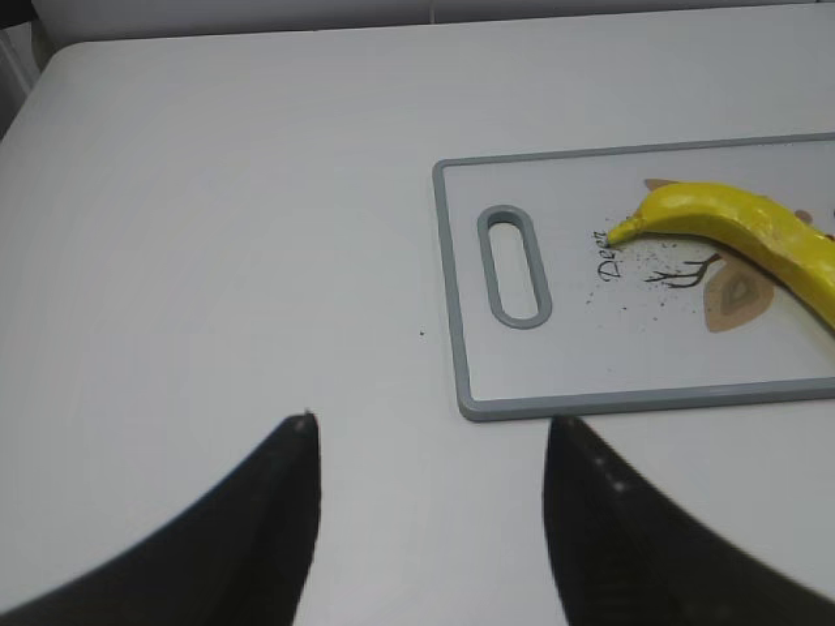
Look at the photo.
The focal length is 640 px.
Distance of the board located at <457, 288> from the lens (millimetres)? 429
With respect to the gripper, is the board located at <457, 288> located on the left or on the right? right
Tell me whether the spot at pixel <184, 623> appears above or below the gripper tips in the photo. below
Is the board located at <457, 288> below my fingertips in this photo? no
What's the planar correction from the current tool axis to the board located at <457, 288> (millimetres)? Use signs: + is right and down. 20, 74
